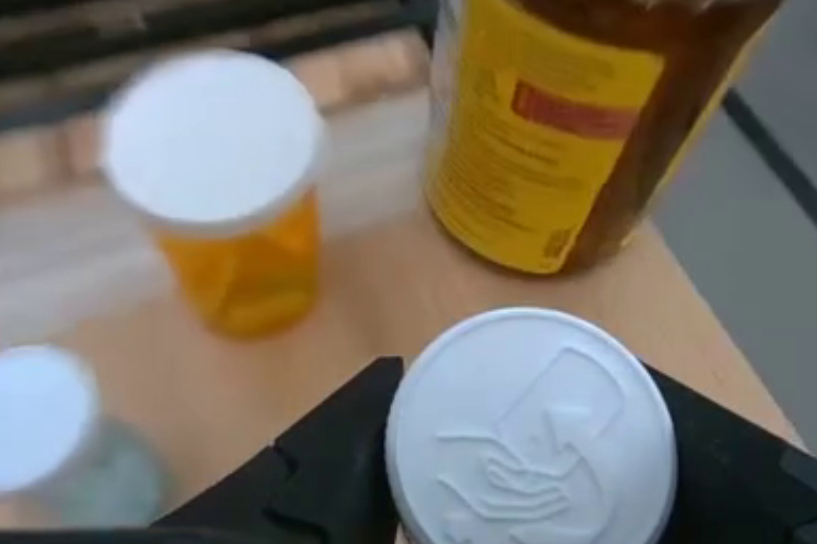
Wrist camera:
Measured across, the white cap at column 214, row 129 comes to 44 mm.
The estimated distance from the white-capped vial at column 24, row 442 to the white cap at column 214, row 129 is 68 mm.
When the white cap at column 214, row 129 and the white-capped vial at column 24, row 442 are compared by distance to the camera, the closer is the white-capped vial.
